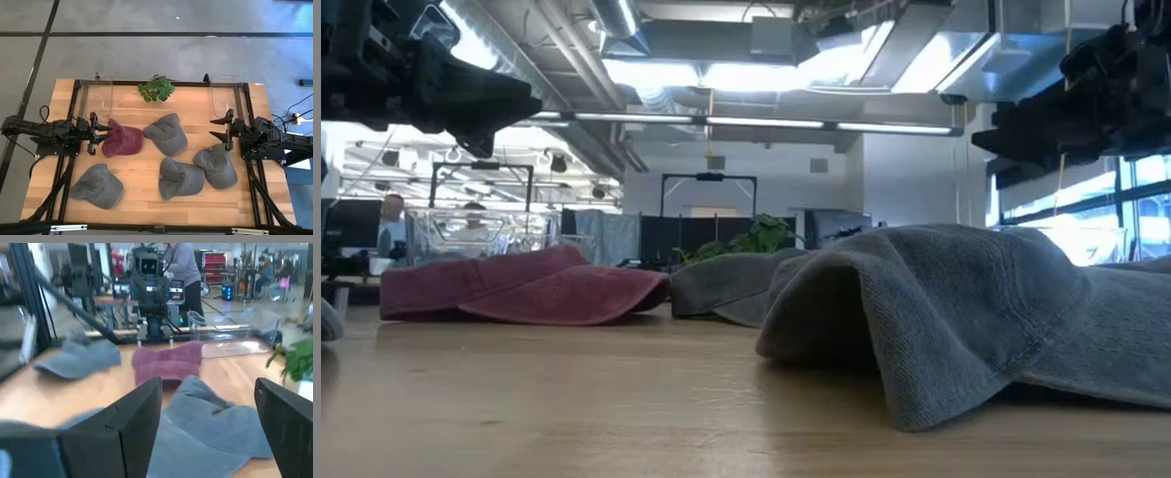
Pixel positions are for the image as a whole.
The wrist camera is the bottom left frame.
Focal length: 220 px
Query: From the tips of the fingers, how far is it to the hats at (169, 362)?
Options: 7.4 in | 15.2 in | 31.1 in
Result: 15.2 in
